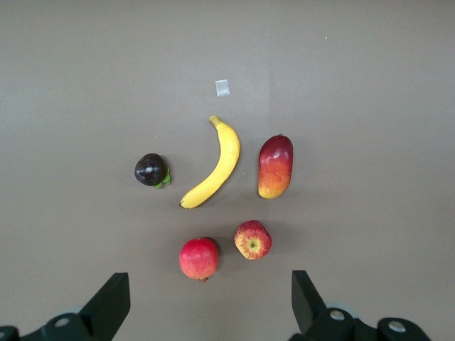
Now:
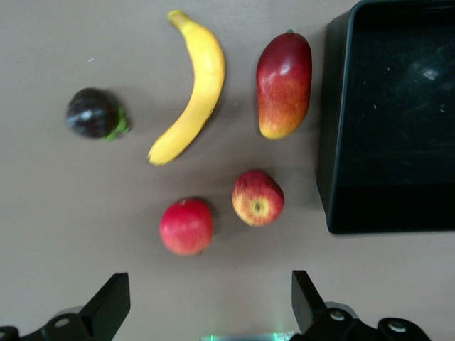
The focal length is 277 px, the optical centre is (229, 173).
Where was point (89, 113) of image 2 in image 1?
[151, 168]
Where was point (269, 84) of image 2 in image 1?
[266, 163]
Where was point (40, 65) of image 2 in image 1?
[124, 136]
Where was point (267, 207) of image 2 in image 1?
[259, 246]
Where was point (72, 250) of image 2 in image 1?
[104, 272]
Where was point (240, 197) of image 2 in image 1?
[241, 236]
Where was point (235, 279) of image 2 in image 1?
[229, 313]
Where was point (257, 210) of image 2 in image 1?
[252, 247]
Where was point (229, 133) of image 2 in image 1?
[238, 193]
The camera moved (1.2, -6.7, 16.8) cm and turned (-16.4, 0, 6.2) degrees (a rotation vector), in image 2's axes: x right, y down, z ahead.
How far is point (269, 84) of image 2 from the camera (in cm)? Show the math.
Match in image 1: (266, 163)
Lens distortion: small
With the camera's turn undone = (266, 163) rotated by (16.4, 0, -6.2) degrees = (262, 76)
Parallax in y = 76 − 84 = -8 px, too small to triangulate
Depth by eye ≈ 30.4 cm
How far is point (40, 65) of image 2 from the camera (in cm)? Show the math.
Match in image 1: (124, 136)
Lens distortion: small
With the camera's turn undone = (124, 136) rotated by (16.4, 0, -6.2) degrees = (108, 63)
Parallax in x = 108 − 40 = 68 px
Pixels from centre = 108 − 229 = -121 px
Depth = (focal length × move right − pixels from centre × move ahead) / parallax = (277 × 1.2 − (-121) × 16.8) / 68 = (332.4 − (-2032.8)) / 68 = 2365.2 / 68 = 34.8 cm
